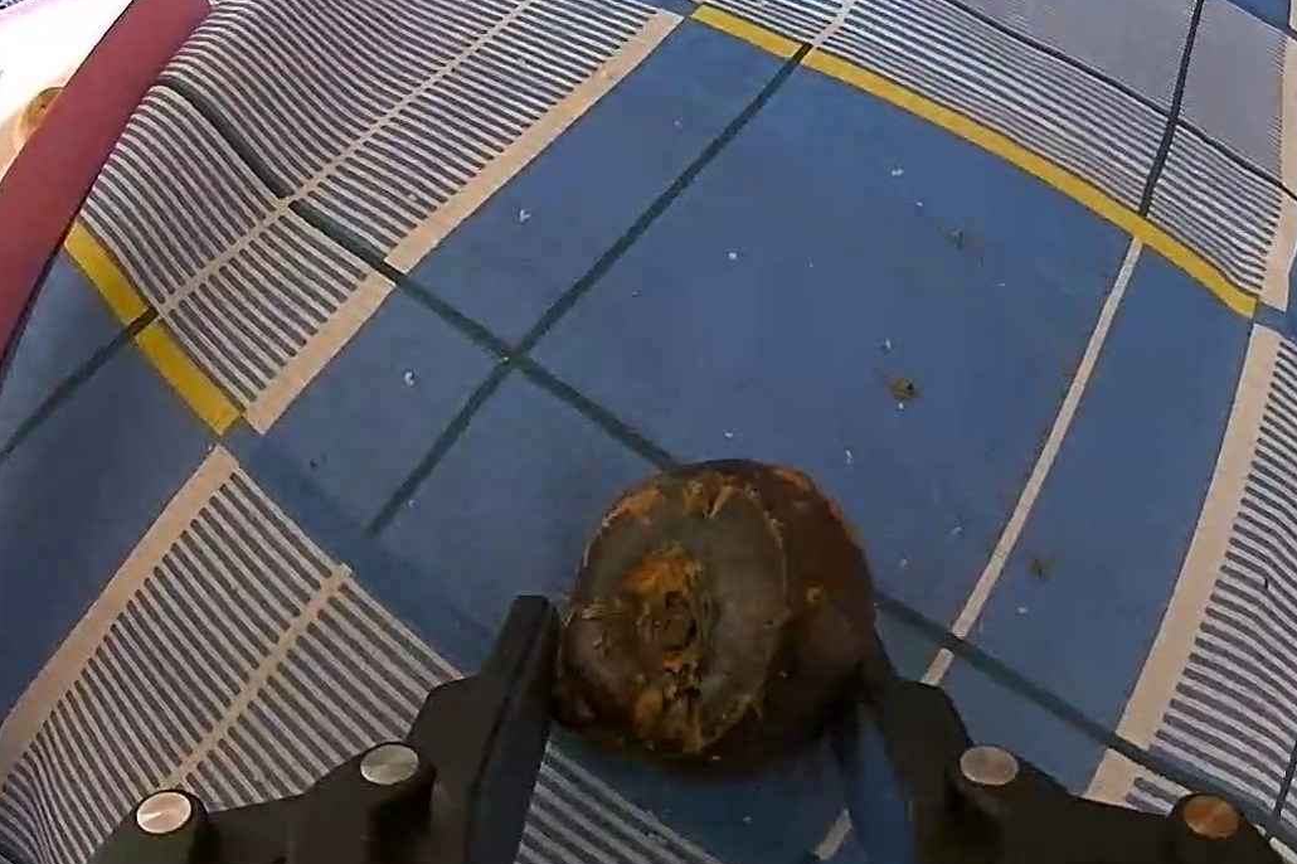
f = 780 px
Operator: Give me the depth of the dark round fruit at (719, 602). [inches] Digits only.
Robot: 3.8
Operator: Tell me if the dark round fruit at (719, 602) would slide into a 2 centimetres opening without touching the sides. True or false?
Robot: False
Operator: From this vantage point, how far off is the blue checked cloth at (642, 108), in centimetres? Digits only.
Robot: 17.6
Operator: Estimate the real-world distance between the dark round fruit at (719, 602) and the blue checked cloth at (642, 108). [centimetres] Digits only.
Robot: 12.7
